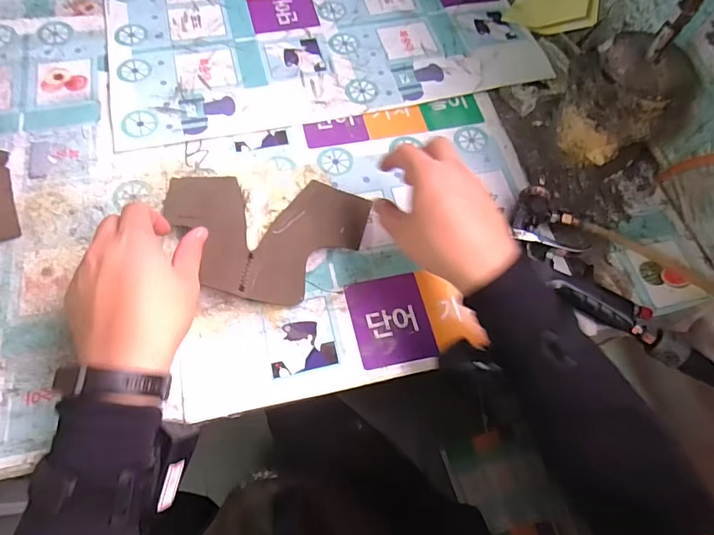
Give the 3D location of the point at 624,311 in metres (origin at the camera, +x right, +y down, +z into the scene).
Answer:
(0.251, 0.041, 0.414)

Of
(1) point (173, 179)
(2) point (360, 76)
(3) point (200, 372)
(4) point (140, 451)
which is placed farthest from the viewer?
(2) point (360, 76)

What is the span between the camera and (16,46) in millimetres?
539

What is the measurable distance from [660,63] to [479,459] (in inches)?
34.16

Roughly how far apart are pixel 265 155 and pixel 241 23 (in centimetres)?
22.0

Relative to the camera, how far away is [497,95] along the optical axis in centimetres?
54.5

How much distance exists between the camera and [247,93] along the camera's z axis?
52.7 cm

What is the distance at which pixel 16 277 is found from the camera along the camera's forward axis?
0.41 meters

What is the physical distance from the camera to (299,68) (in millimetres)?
549

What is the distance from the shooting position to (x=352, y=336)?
0.40 metres

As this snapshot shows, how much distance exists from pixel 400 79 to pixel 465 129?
0.346 feet

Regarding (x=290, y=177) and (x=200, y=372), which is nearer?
(x=200, y=372)

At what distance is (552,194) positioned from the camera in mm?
480

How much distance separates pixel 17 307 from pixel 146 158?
0.19m

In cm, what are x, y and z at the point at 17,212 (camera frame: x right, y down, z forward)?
(-33.4, -5.4, 43.4)

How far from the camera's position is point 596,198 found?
18.80 inches

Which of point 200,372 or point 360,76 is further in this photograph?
point 360,76

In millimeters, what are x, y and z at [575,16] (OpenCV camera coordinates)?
(269, -309, 554)

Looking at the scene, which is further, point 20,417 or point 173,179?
point 173,179

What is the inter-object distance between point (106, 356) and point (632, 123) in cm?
47.7

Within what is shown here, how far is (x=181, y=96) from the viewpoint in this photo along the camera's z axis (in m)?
0.52

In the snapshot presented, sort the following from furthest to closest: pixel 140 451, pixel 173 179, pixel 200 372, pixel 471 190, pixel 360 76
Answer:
pixel 360 76, pixel 173 179, pixel 200 372, pixel 471 190, pixel 140 451

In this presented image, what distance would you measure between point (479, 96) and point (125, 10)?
46.5 cm
